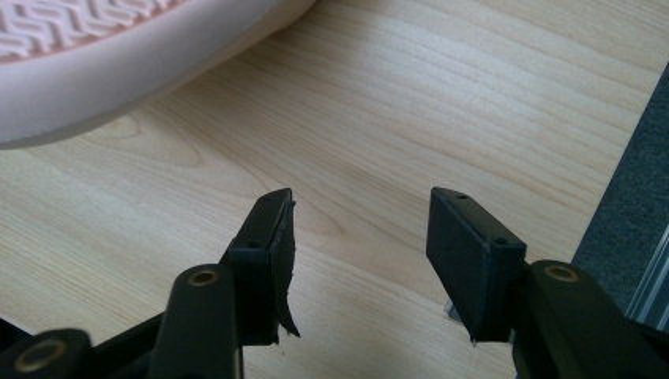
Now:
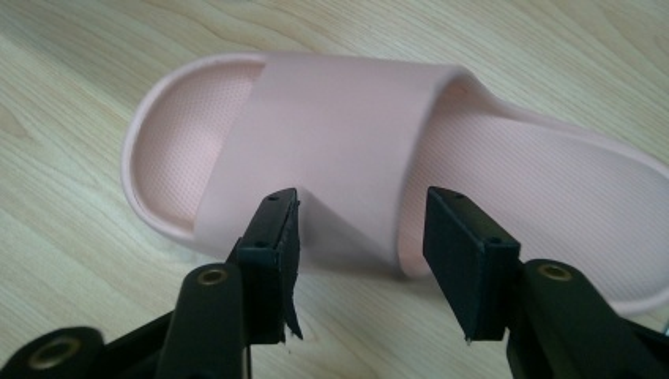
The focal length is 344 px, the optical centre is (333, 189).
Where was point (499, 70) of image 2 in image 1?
out of view
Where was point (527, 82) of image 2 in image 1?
out of view
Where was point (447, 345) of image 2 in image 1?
[407, 184]
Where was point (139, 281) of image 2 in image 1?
[89, 162]
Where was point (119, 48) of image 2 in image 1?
out of view
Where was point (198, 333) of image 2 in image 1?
on the gripper
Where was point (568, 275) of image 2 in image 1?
on the gripper
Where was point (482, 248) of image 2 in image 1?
on the gripper
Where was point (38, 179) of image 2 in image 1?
out of view
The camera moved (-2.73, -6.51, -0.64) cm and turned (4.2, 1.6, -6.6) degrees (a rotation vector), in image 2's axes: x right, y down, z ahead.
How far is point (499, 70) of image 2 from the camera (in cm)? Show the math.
Same point in image 1: out of view, so can't triangulate
Depth ≈ 18.8 cm
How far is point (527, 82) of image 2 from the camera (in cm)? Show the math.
Same point in image 1: out of view, so can't triangulate
Depth ≈ 18.7 cm
